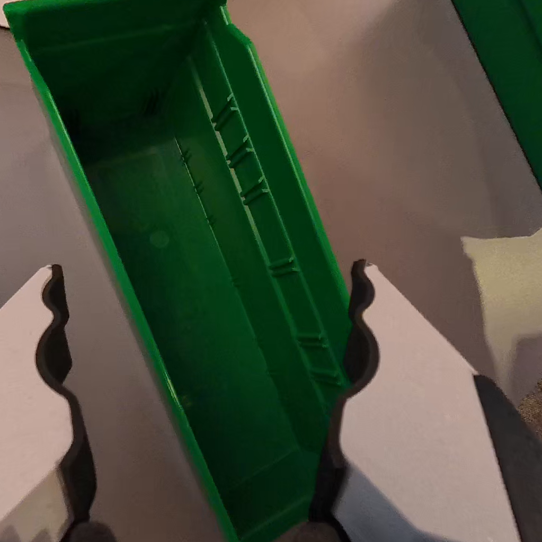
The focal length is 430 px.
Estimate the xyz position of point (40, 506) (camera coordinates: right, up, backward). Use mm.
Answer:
(-35, -36, -57)

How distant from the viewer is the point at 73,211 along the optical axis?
10.27 inches

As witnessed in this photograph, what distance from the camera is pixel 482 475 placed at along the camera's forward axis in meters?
0.07

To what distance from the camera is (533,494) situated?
0.07m

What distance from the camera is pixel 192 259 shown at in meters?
0.29

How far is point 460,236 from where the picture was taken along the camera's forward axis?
1.360ft

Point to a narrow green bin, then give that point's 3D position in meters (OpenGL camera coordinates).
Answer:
(195, 236), at (-0.056, 0.023, -0.296)

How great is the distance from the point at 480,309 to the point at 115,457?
33.6 centimetres

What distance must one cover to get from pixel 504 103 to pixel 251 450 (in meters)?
0.40

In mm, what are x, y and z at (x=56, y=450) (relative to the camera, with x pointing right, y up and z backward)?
(-36, -30, -64)

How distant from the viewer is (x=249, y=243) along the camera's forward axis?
10.67 inches

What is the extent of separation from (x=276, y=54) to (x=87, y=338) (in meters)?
0.26

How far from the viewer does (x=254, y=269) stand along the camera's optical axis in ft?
0.91

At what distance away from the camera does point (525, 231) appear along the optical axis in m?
0.45
